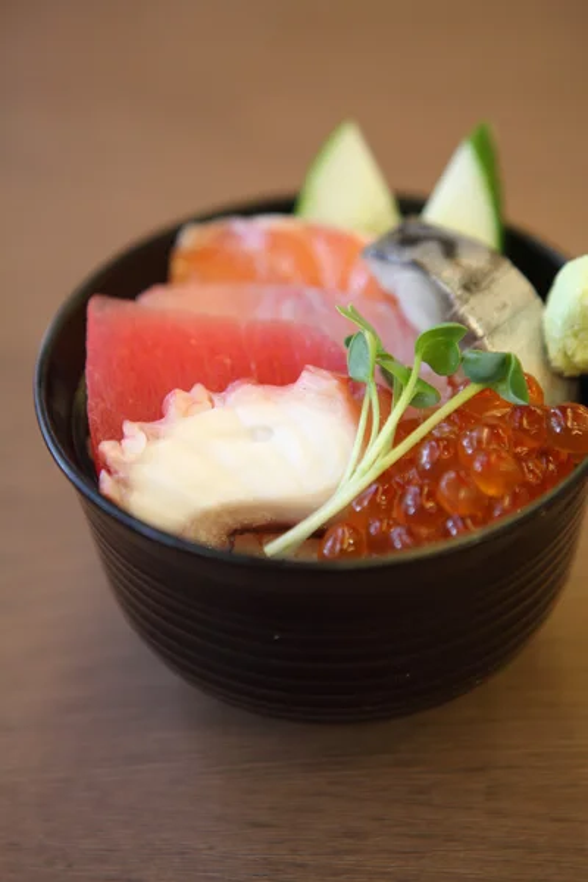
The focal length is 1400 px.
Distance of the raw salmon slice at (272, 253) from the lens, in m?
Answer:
0.311
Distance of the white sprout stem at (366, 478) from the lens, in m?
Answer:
0.240
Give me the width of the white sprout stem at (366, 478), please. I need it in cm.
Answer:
0.2
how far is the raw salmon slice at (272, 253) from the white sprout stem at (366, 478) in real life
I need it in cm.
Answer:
8.8
